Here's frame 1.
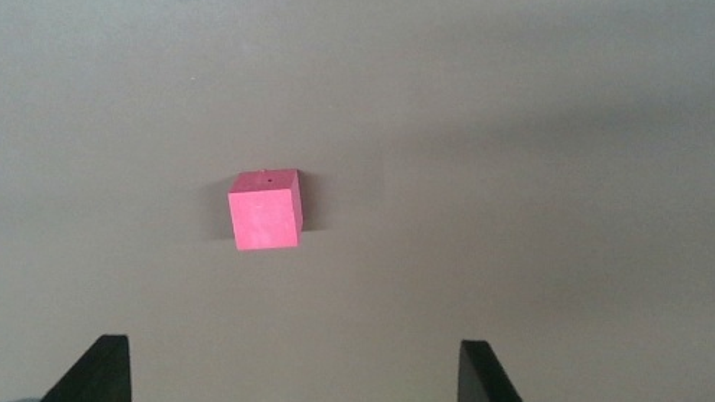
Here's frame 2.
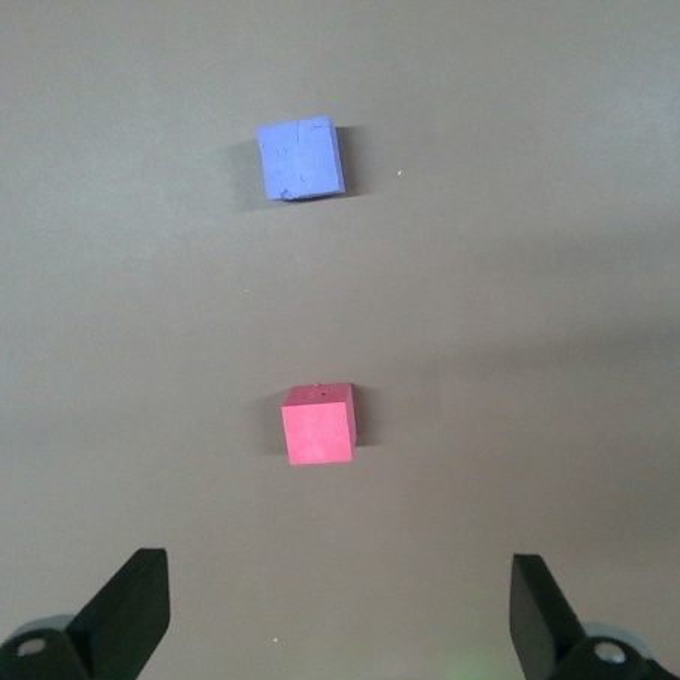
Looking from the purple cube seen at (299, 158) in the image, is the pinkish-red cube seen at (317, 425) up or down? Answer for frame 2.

down

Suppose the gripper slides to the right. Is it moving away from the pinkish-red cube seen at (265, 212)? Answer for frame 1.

yep

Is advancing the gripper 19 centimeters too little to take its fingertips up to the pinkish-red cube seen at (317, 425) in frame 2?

yep

